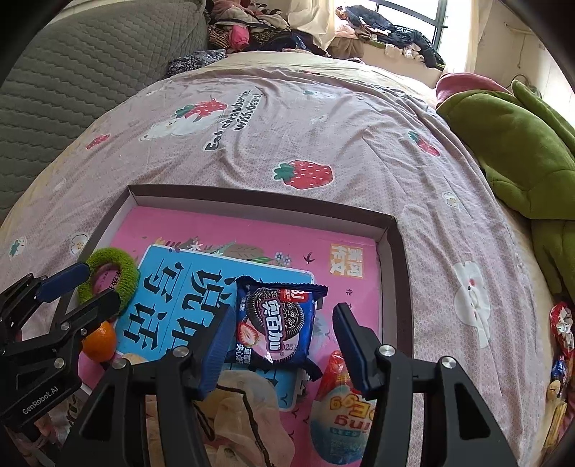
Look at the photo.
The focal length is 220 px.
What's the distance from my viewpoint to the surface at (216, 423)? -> approx. 8.9 cm
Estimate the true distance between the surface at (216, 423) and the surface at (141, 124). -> approx. 52.5 cm
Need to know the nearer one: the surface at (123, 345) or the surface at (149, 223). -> the surface at (123, 345)
